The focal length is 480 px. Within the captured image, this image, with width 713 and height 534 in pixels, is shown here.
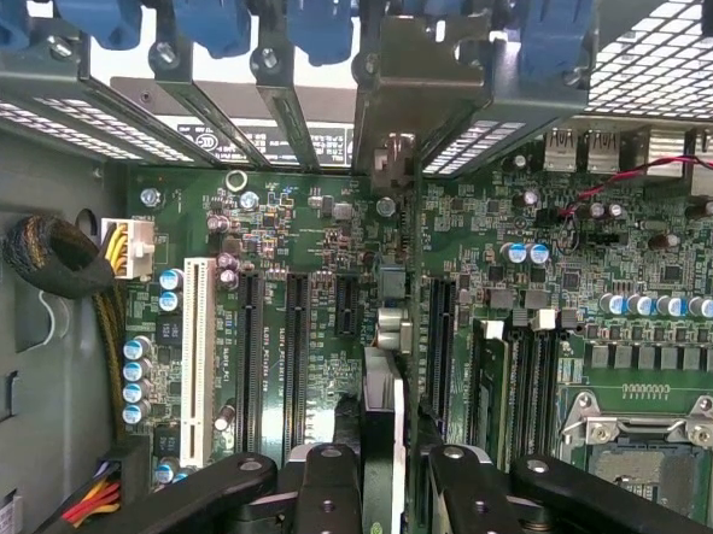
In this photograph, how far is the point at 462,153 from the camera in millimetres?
152

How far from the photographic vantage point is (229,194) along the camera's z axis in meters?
0.203

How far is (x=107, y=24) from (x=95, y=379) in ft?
0.508

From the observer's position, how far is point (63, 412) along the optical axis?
0.571ft

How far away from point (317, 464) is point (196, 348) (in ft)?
0.367

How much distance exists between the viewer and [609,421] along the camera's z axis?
8.20 inches

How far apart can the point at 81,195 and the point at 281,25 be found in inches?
5.06

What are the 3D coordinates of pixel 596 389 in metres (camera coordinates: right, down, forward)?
(0.107, 0.055, 0.209)

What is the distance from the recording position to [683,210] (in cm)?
20.8

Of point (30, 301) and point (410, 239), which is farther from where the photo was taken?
point (410, 239)

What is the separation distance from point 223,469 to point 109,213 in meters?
0.144

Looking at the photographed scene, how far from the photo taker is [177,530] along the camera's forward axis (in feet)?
0.257

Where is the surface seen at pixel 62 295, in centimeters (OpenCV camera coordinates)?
(-9.2, 0.9, 14.8)

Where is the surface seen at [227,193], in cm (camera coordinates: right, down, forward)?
(-5.5, -3.1, 20.3)

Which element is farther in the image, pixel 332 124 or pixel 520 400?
pixel 520 400

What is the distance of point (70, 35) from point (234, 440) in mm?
165

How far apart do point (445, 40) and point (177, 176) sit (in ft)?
0.470

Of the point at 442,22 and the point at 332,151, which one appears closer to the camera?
the point at 442,22

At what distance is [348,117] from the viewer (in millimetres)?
121

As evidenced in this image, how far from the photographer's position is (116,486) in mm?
184

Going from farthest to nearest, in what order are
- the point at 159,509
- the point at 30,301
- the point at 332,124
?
the point at 30,301 > the point at 332,124 > the point at 159,509

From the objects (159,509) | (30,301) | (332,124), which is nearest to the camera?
(159,509)

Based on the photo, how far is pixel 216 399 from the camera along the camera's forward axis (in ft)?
0.673
